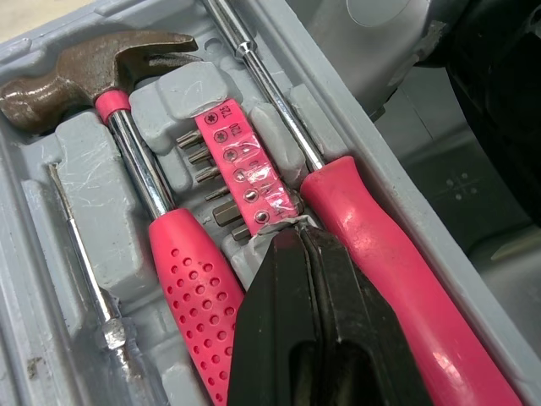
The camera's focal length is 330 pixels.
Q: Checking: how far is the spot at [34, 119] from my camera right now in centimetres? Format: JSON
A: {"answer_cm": 11.4}
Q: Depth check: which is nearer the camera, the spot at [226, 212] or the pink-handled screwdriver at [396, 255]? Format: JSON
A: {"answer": "pink-handled screwdriver at [396, 255]"}
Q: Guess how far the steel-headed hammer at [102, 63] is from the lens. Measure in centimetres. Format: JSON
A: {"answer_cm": 11.3}
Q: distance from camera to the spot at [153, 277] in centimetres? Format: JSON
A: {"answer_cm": 10.0}
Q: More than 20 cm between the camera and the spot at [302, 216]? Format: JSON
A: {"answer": false}
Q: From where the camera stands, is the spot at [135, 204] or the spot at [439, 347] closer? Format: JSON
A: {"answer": "spot at [439, 347]"}
